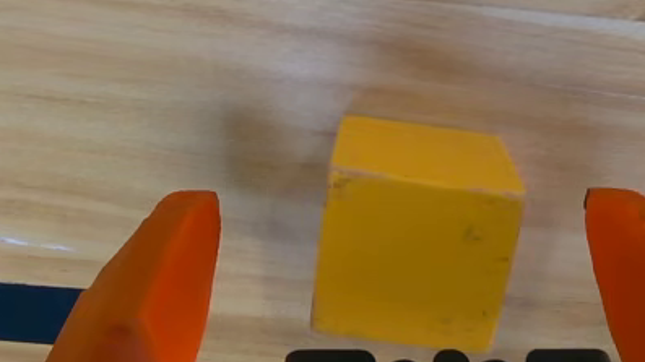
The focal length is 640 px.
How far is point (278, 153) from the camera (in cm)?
16.6
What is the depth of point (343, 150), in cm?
13.6
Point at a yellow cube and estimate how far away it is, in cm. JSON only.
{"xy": [423, 210], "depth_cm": 12.8}
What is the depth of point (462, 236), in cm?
13.0
